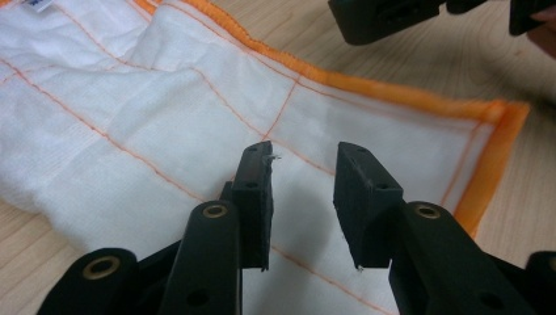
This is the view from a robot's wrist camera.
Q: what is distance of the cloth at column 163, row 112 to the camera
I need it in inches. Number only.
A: 5.2
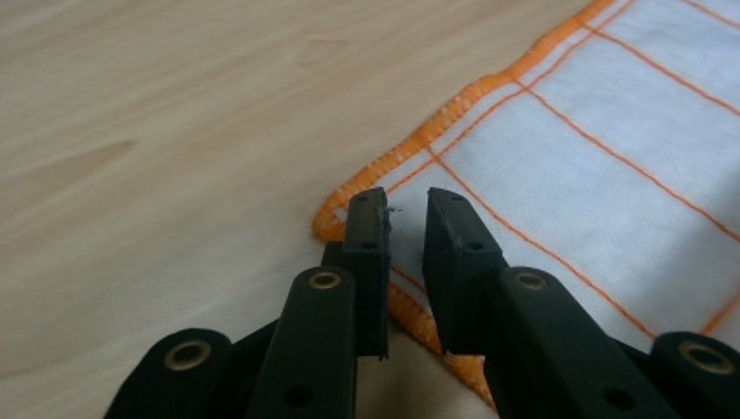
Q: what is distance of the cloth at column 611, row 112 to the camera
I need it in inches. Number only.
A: 5.3
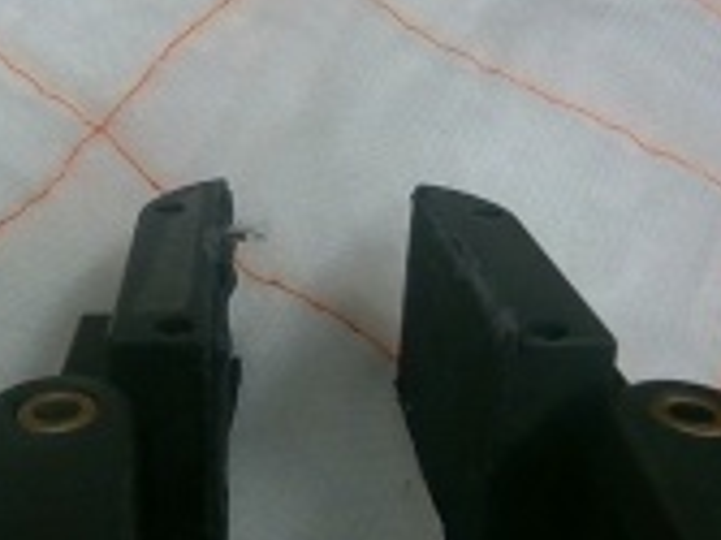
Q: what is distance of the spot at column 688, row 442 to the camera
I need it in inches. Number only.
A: 2.8
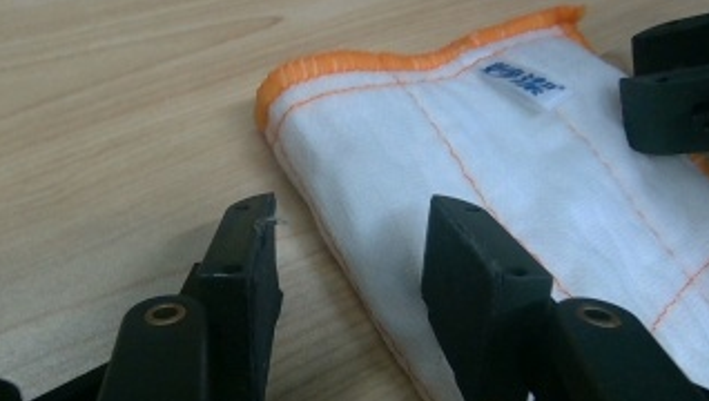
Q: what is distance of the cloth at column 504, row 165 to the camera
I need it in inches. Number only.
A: 4.9
